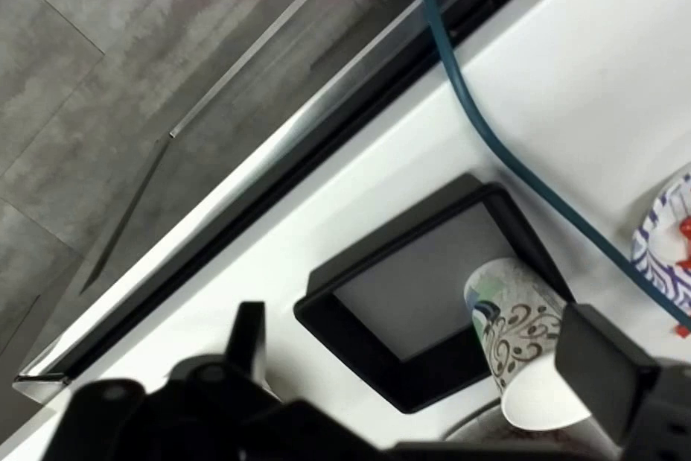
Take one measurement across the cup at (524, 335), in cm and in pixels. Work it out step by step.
Actual span ~ 13.2 cm
Edges: (502, 259), (553, 429)
Span in the image = sqrt((553 - 502)**2 + (429 - 259)**2) = 177 px
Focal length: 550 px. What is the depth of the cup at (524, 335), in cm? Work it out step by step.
Distance = focal length * actual span / span in the image = 550 * 13.2 / 177 = 41.0 cm
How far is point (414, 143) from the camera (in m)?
0.39
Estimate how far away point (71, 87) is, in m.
1.24
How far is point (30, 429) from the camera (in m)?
0.58
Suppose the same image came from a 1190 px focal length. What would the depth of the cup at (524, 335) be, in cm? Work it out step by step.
Distance = focal length * actual span / span in the image = 1190 * 13.2 / 177 = 88.7 cm
